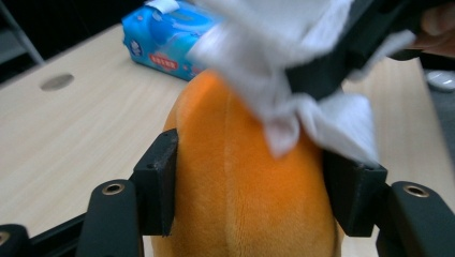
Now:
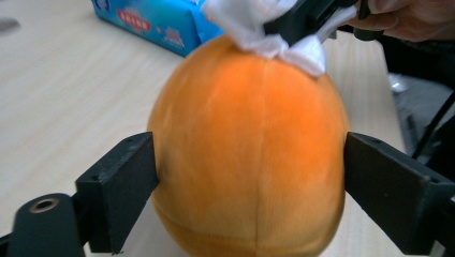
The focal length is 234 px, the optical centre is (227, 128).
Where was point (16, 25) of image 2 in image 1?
[71, 77]
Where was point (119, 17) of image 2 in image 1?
[151, 60]
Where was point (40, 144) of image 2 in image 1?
[90, 182]
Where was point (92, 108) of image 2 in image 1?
[132, 146]
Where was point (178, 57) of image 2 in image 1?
hidden
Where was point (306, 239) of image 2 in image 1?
out of view
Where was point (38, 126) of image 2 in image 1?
[88, 166]
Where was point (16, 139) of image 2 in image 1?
[72, 179]
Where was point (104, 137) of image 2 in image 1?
hidden
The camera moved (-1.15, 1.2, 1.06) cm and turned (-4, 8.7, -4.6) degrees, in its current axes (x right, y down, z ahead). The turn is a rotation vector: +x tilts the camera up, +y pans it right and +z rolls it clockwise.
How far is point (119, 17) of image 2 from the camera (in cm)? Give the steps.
Match in image 1: (151, 60)
Lens distortion: small
With the camera's turn undone = (151, 60) rotated by (4, -8.7, 4.6) degrees = (114, 29)
Shift in y = 29 - 17 = 12 px
Pixels from centre = 29 - 128 = -99 px
Depth = (focal length * move down - pixels from centre * move ahead) / shift = (234 * 1.2 - (-99) * 1.06) / 12 = (280.8 - (-104.94)) / 12 = 385.74 / 12 = 32.1 cm
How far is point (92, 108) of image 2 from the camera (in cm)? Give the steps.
Match in image 1: (132, 146)
Lens distortion: small
With the camera's turn undone = (132, 146) rotated by (4, -8.7, 4.6) degrees = (87, 121)
Shift in y = 121 - 108 = 13 px
Pixels from centre = 121 - 128 = -7 px
Depth = (focal length * move down - pixels from centre * move ahead) / shift = (234 * 1.2 - (-7) * 1.06) / 13 = (280.8 - (-7.42)) / 13 = 288.22 / 13 = 22.2 cm
